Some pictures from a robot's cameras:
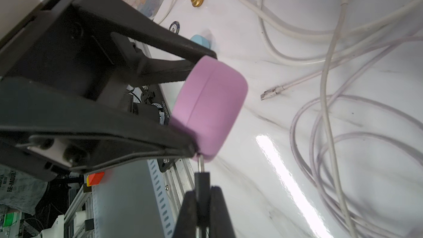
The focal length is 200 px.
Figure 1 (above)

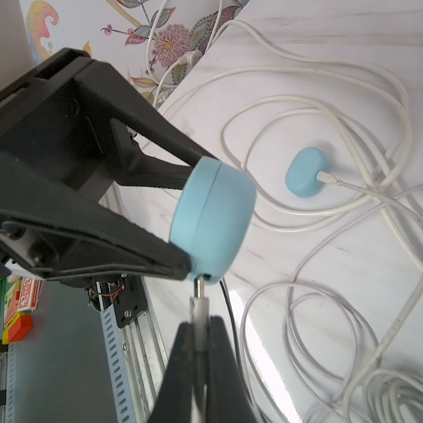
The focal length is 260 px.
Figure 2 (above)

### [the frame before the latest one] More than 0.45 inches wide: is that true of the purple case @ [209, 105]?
yes

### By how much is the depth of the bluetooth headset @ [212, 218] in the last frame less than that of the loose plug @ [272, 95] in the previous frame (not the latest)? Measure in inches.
6.7 inches

